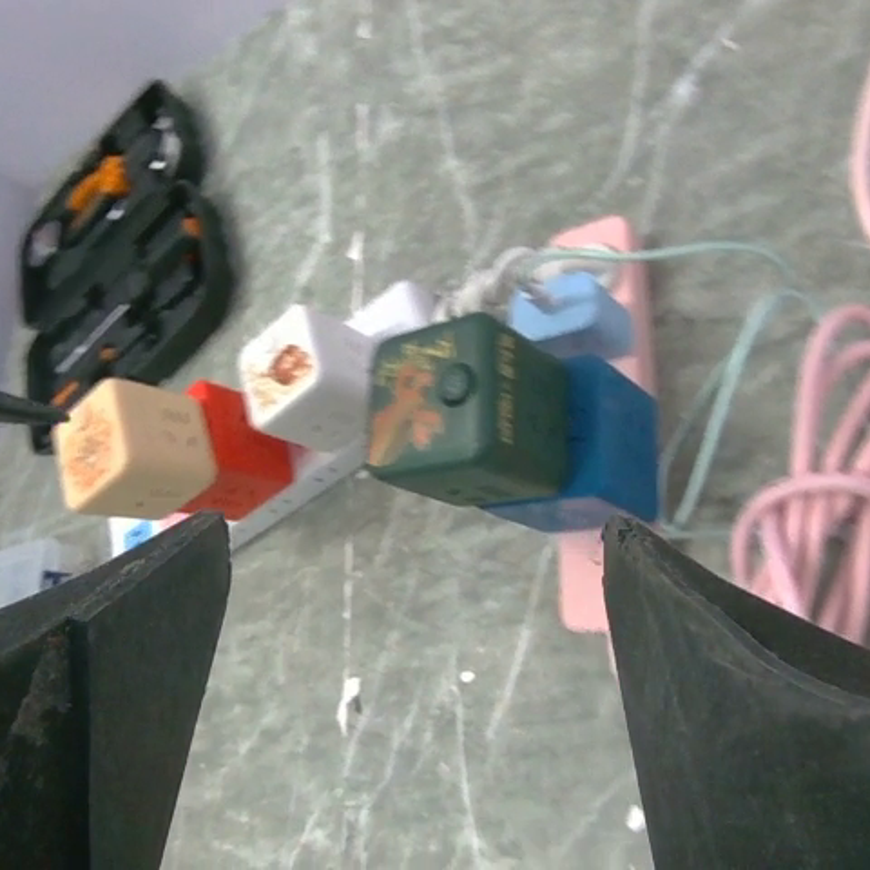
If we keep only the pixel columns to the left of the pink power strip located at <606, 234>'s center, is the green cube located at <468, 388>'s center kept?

yes

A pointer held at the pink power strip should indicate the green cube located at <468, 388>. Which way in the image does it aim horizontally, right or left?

left

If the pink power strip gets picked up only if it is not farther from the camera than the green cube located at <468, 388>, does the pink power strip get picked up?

no

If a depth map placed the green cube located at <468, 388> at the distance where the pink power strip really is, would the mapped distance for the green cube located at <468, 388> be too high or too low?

too high

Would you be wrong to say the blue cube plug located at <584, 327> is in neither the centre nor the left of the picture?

no

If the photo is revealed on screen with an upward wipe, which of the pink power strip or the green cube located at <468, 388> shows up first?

the green cube

